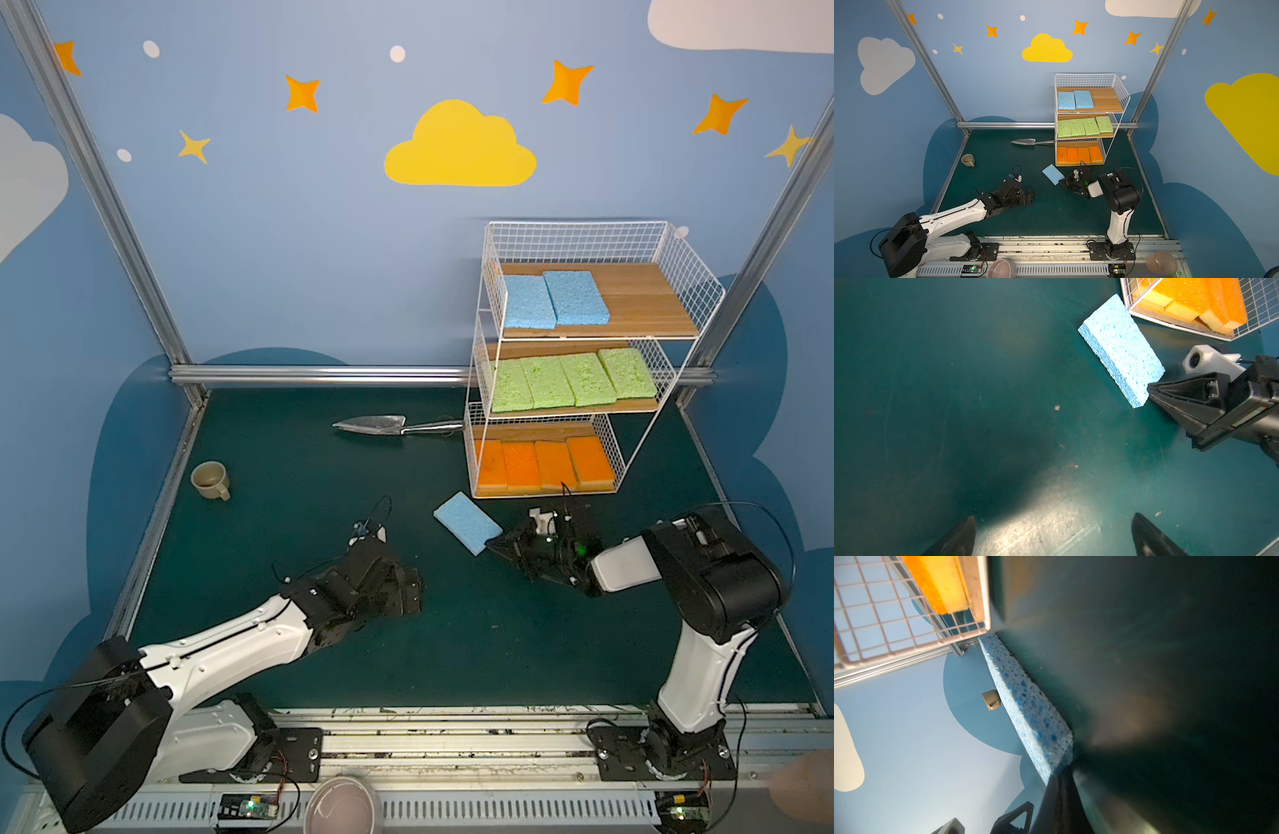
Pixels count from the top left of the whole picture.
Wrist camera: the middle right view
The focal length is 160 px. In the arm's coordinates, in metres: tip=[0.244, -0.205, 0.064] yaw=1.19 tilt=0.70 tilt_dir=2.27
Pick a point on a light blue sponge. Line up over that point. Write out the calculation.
Light blue sponge: at (1120, 350)
Going straight down, the gripper lands at: (1029, 497)
Offset right in the image ≈ 0.103 m
Offset up in the image ≈ 0.152 m
Image right, in the arm's axes = (cos(yaw), sin(yaw)) = (cos(1.19), sin(1.19)) = (0.372, 0.928)
Image up, in the arm's axes = (-sin(yaw), cos(yaw)) = (-0.928, 0.372)
Move = offset right · image right + offset up · image up = 0.103 · (0.372, 0.928) + 0.152 · (-0.928, 0.372) = (-0.103, 0.152) m
New position = tip + move = (0.244, -0.205) + (-0.103, 0.152) = (0.141, -0.053) m
Length of the move = √((-0.103)² + 0.152²) = 0.184 m
Lined up before the move (within 0.02 m)? 0.184 ≥ 0.02, so no
